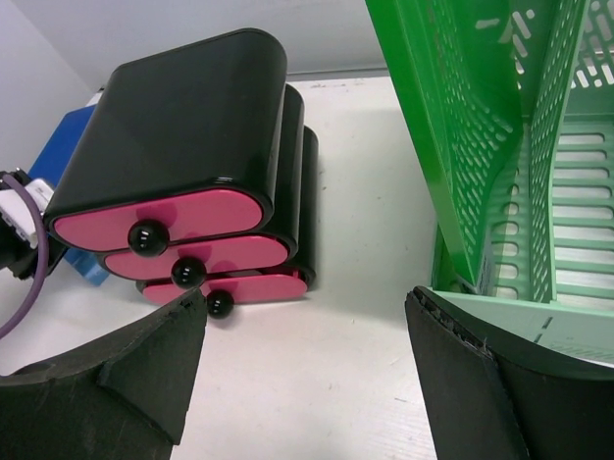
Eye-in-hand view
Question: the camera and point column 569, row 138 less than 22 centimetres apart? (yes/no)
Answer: no

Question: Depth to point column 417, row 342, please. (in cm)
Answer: Around 13 centimetres.

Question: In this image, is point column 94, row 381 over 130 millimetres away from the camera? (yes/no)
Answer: no

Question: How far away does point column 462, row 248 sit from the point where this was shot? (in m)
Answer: Its depth is about 0.24 metres.

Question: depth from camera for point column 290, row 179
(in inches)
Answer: I'd say 14 inches.

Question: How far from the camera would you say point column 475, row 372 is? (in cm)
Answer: Its depth is about 9 centimetres.

